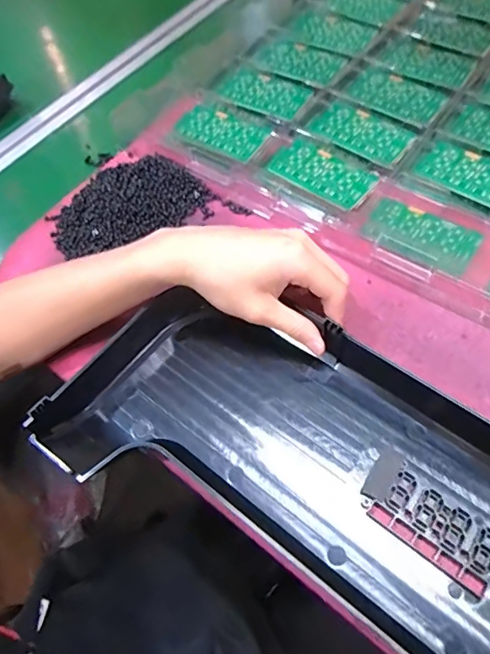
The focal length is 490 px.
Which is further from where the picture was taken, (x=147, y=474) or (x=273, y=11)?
(x=147, y=474)

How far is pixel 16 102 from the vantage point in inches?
23.22

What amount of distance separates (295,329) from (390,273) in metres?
0.11

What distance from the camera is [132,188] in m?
0.47

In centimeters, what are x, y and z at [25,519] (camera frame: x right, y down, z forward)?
(-46.7, 41.1, 104.2)

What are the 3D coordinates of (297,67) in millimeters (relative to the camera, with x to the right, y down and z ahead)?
(58, -284, 535)

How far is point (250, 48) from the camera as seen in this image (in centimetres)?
55.8

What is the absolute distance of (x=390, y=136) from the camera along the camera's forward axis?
467 millimetres

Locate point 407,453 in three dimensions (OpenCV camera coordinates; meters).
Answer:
(0.112, 0.087, 0.336)

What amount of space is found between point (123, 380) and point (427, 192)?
310mm

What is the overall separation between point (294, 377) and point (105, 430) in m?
0.14

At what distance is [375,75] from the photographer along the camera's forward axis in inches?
20.46

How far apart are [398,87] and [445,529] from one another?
423 millimetres

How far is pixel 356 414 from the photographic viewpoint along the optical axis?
0.35 metres

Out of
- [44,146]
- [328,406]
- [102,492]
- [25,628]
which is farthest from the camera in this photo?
[102,492]

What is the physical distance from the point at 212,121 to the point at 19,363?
11.72 inches

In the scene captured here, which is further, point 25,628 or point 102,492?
point 102,492

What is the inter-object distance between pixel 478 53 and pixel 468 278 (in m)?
0.30

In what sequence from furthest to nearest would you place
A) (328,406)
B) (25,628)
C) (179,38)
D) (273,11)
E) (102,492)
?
(102,492) → (273,11) → (179,38) → (25,628) → (328,406)

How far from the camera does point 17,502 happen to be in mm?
1040

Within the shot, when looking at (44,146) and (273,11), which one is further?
(273,11)

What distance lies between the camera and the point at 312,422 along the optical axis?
35.3 cm

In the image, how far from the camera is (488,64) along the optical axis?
51.4 centimetres
